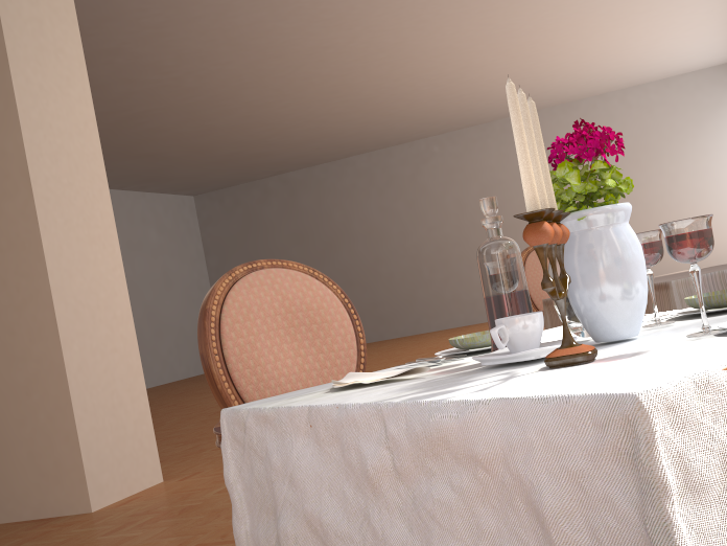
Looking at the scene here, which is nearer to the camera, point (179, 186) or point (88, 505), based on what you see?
point (88, 505)

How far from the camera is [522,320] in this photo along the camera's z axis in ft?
3.80

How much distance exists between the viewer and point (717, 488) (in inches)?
30.3

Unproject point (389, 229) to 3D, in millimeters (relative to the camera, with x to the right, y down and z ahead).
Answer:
(548, -921, 19721)

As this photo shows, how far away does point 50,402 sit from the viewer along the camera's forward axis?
4912 mm

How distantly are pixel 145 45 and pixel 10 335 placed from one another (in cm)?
589

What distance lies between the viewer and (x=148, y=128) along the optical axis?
14.0 metres

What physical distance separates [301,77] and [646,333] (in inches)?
465

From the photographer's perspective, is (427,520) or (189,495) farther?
(189,495)

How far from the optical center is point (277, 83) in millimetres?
12735

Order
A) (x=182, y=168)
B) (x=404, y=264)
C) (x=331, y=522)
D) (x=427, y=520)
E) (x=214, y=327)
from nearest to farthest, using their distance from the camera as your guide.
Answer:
(x=427, y=520) < (x=331, y=522) < (x=214, y=327) < (x=182, y=168) < (x=404, y=264)

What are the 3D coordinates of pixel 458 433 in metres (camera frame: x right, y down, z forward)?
(0.09, 0.16, 0.91)

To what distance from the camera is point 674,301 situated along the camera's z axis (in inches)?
122

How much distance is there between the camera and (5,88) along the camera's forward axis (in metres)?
4.94

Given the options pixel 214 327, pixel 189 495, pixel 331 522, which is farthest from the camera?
pixel 189 495

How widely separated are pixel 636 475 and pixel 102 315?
15.7 ft

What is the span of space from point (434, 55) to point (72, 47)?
8.00 metres

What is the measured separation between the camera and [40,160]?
5007mm

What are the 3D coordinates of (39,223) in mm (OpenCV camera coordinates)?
(-1691, -258, 4901)

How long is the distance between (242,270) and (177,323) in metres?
18.2

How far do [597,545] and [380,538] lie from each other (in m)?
0.32

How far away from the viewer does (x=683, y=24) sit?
13616 millimetres
